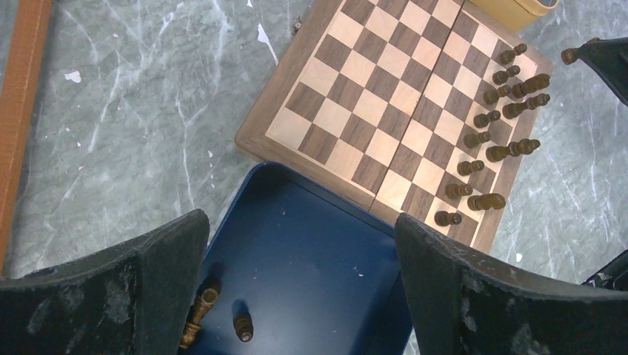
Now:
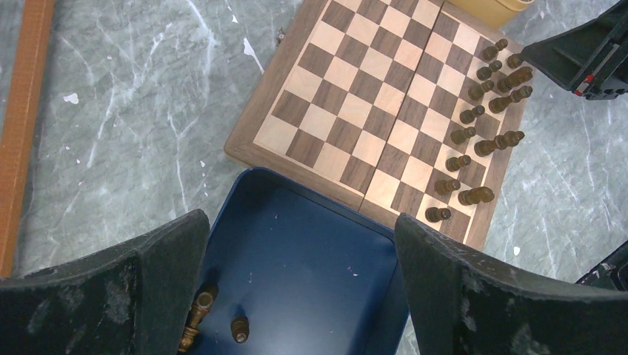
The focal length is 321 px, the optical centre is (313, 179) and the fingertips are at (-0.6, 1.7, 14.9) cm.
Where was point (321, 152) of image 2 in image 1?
[334, 149]
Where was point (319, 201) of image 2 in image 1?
[329, 199]
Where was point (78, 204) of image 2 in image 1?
[77, 190]
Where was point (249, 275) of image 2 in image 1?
[254, 271]
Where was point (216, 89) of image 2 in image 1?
[227, 76]
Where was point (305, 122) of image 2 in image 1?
[319, 117]
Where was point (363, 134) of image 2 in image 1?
[377, 133]
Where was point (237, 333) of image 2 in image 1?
[242, 332]
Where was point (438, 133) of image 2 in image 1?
[452, 136]
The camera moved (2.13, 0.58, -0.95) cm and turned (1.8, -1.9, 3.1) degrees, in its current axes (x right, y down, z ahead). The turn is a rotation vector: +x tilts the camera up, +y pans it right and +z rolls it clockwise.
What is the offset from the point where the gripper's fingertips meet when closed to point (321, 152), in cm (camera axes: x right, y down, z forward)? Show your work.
In image 1: (334, 149)
Lens distortion: small
Without the rotation = (334, 149) rotated by (-1.8, 1.9, -3.1) degrees = (343, 158)
Parallax in x = 343 - 321 = 22 px
Pixels from centre = 343 - 313 = 30 px
Depth = (focal length * move right - pixels from centre * move ahead) / parallax = (321 * 2.13 - 30 * (-0.95)) / 22 = (683.73 - (-28.5)) / 22 = 712.23 / 22 = 32.4 cm
Right of the camera = (x - centre x) * depth / focal length = (321 - 313) * 32.4 / 321 = 0.8 cm
Down from the camera = (y - centre y) * depth / focal length = (152 - 179) * 32.4 / 321 = -2.7 cm
Offset = (right, down, depth) - fingertips = (0.8, -2.7, 32.4) - (-0.6, 1.7, 14.9) = (1.4, -4.4, 17.5) cm
Between the fingers? no
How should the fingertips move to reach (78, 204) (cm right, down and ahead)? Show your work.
In image 1: (77, 190)
Lens distortion: small
Without the rotation = (77, 190) rotated by (-1.8, 1.9, -3.1) degrees = (94, 212)
Parallax in x = 94 - 78 = 16 px
Pixels from centre = 94 - 313 = -219 px
Depth = (focal length * move right - pixels from centre * move ahead) / parallax = (321 * 2.13 - (-219) * (-0.95)) / 16 = (683.73 - 208.05) / 16 = 475.68 / 16 = 29.7 cm
Right of the camera ≈ -22.0 cm
Down from the camera ≈ 2.4 cm
Offset = (right, down, depth) - fingertips = (-22.0, 2.4, 29.7) - (-0.6, 1.7, 14.9) = (-21.4, 0.7, 14.8) cm
Between the fingers? no
